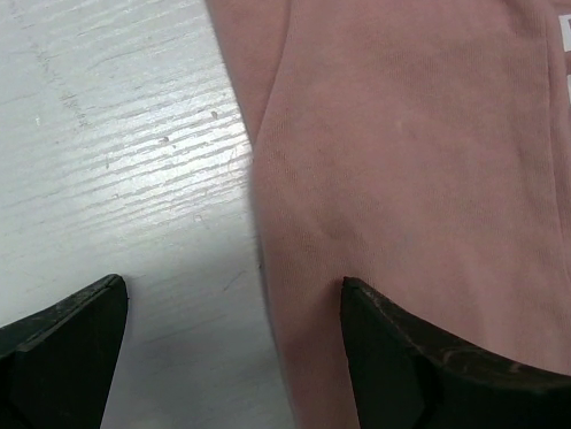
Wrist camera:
<question>What's the camera's distance to the point at [114, 105]?</question>
<answer>15.0 centimeters</answer>
<question>For the point at [56, 374] and the point at [240, 4], which is farther from the camera?</question>
<answer>the point at [240, 4]</answer>
<question>depth from camera for the point at [123, 337]</question>
<answer>14.9 centimeters</answer>
